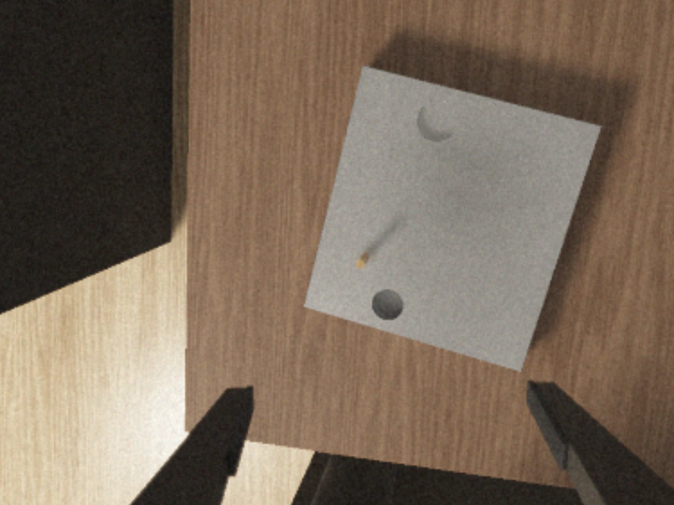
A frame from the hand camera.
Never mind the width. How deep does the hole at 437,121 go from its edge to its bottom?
roughly 0.4 cm
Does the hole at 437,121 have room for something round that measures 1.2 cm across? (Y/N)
Y
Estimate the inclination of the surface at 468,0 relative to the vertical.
roughly 90°
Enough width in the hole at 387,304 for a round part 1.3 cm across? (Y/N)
Y
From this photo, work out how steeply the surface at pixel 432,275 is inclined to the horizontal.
roughly 0°
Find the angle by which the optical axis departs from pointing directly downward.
roughly 17°
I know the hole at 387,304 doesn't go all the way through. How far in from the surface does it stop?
roughly 1.8 cm
